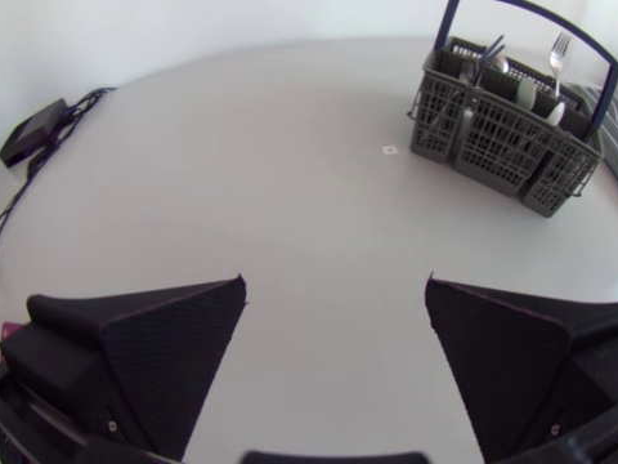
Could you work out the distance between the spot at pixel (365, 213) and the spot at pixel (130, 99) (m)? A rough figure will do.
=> 0.54 metres
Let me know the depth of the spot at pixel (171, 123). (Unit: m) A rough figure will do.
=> 0.42 metres
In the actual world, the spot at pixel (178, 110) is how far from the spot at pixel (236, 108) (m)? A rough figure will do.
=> 0.12 metres
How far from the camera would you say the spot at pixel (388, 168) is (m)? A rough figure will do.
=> 0.33 metres
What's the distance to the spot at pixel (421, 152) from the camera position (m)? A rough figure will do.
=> 0.33 metres
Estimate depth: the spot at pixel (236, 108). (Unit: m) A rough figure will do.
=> 0.42 metres
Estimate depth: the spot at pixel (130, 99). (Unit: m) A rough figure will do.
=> 0.49 metres
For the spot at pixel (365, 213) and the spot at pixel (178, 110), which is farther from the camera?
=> the spot at pixel (178, 110)
